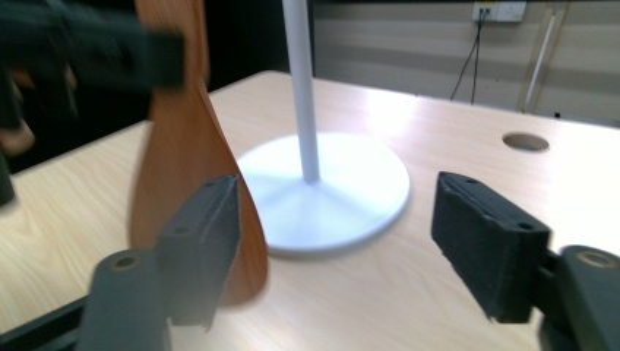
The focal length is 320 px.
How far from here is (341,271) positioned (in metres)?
0.261

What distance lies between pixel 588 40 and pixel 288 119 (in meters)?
1.245

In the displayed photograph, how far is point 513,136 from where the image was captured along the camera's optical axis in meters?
0.405

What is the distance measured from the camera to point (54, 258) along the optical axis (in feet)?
1.015

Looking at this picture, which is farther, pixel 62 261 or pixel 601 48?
pixel 601 48

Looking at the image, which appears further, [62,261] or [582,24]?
[582,24]

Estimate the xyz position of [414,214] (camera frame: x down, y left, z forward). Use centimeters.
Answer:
(3.8, -10.1, 30.7)

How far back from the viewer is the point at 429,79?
1480 millimetres

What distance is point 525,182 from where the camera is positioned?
33.0 cm

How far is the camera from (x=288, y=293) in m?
0.249

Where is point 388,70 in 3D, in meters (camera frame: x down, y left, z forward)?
(-0.518, -0.391, 1.577)

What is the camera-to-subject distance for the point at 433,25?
53.24 inches

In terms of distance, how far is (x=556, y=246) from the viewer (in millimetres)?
260

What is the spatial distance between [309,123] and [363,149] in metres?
0.105

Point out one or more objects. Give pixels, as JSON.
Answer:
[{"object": "spatula blade", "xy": [189, 168]}]

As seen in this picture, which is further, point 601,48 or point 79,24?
point 601,48

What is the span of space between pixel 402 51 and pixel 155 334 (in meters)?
1.624

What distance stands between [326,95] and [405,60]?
1079 millimetres
